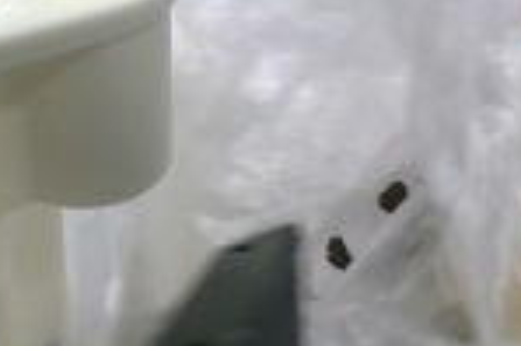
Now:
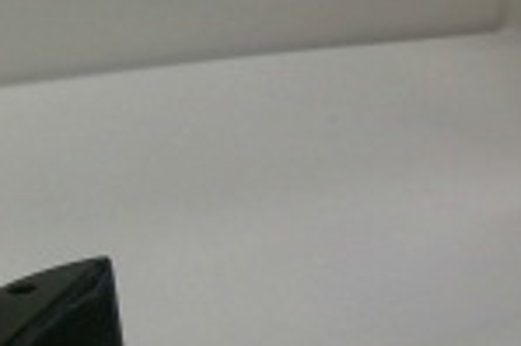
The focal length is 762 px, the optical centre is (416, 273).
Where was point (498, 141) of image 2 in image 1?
out of view
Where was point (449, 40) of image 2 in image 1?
out of view
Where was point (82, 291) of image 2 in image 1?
on the gripper
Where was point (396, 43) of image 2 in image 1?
out of view
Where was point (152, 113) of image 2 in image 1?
out of view
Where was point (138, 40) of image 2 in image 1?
out of view
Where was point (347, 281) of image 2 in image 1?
out of view
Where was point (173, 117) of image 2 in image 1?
out of view
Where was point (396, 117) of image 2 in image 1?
out of view
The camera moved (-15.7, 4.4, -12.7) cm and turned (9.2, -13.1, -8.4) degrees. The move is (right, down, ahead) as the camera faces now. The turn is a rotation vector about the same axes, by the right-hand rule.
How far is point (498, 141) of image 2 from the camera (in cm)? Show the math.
Match in image 1: out of view, so can't triangulate
Depth by eye ≈ 27.8 cm
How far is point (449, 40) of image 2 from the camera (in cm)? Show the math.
Match in image 1: out of view, so can't triangulate
Depth by eye ≈ 33.0 cm
